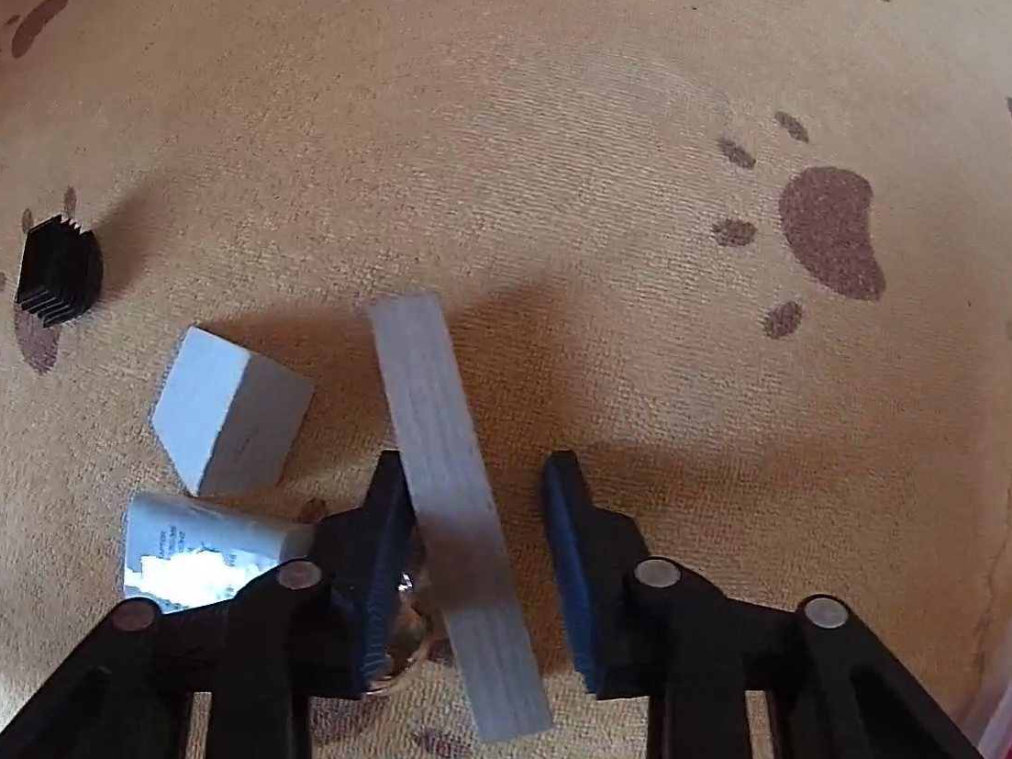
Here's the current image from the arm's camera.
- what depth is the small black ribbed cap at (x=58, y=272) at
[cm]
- 12.8 centimetres
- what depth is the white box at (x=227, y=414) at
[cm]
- 9.4 centimetres
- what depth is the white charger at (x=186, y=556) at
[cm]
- 10.6 centimetres
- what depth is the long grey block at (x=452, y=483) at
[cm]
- 10.0 centimetres
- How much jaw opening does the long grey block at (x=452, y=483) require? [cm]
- 1.4 centimetres
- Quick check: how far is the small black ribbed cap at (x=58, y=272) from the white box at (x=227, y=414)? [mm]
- 88 millimetres
